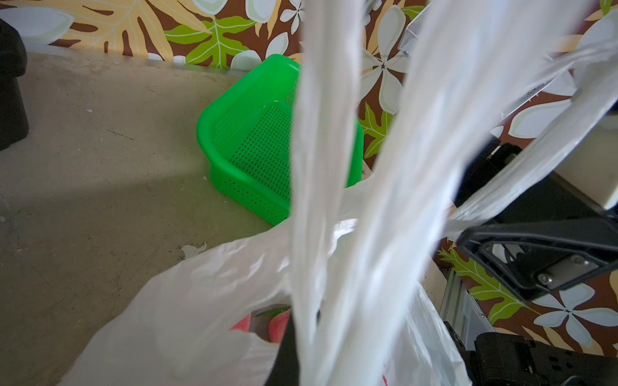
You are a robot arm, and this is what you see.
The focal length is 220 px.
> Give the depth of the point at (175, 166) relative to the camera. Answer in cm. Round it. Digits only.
32
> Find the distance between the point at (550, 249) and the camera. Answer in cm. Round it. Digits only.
13
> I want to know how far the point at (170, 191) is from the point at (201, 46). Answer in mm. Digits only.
332
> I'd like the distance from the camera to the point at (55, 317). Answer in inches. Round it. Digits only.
8
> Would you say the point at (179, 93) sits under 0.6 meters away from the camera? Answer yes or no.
Yes
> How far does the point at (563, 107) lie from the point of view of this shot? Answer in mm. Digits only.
444
